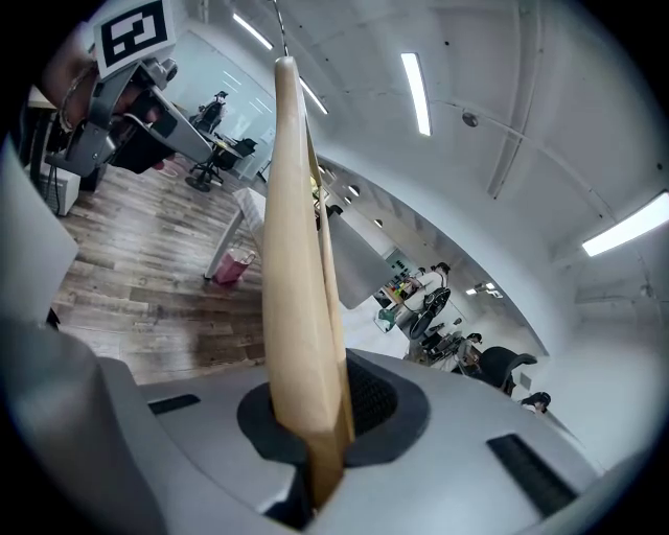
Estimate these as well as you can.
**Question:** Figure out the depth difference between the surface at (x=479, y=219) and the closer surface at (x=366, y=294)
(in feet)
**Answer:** The surface at (x=479, y=219) is 6.1 feet farther back.

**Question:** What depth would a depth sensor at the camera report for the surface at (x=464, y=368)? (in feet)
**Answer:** Estimated at 9.9 feet.

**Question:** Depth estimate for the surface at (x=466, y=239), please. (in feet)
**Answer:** The surface at (x=466, y=239) sits about 8.7 feet away.

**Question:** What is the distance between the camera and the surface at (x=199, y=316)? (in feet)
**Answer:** 2.9 feet.

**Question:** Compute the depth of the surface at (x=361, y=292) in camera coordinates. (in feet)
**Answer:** Its depth is about 2.2 feet.

